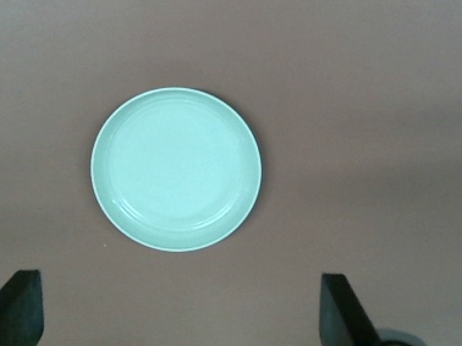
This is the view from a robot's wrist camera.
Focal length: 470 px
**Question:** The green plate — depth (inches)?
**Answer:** The green plate lies at roughly 22.4in from the camera.

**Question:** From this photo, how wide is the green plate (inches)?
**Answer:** Width-wise, the green plate comes in at 7.8in.

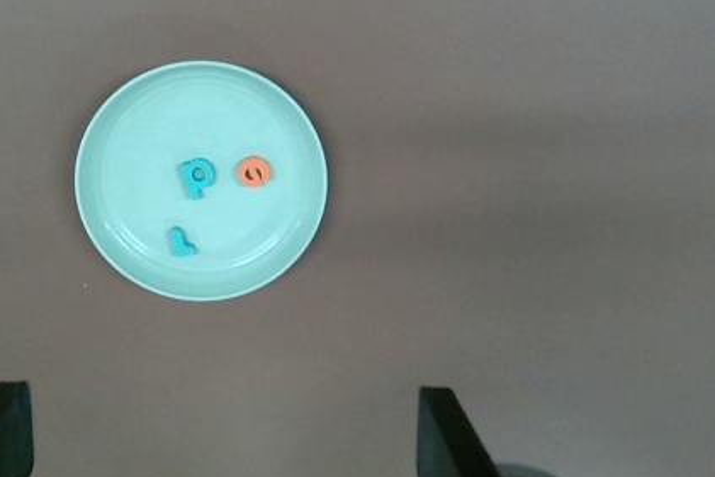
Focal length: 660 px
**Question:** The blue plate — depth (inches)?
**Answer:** The blue plate lies at roughly 21.1in from the camera.

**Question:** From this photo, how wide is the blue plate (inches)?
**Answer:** Width-wise, the blue plate comes in at 7.8in.

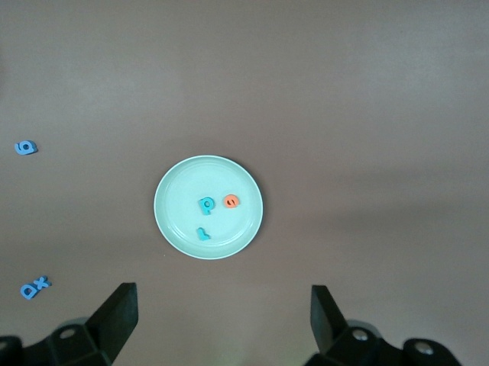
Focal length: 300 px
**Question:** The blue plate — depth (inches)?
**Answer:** The blue plate lies at roughly 22.4in from the camera.

